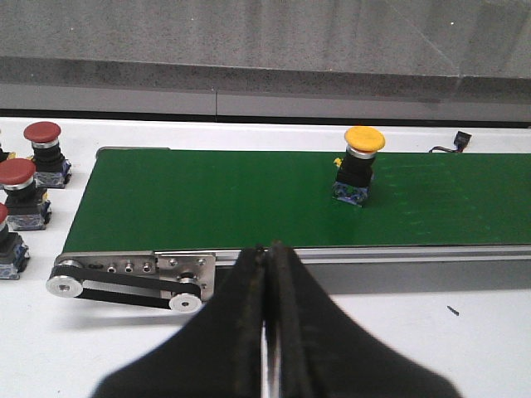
[request] Give the lateral move that would center the gripper on the green conveyor belt. I need it in mm.
[reply] left: 108
[request] How far is the red button located at (41, 132) in front of your fingers, counting only the direction they point? I need it in mm. Leave out the unit.
[reply] 360
[request] For alignment with the red button located at (41, 132), is a rightward move of the end effector required? Reply YES or NO.
[reply] NO
[request] Is the yellow button located at (363, 138) on the gripper's right or left side?
[reply] right
[request] Given the gripper's current pointing direction, how far ahead of the fingertips is the yellow button located at (363, 138)? I need it in mm. Leave out the unit.
[reply] 289
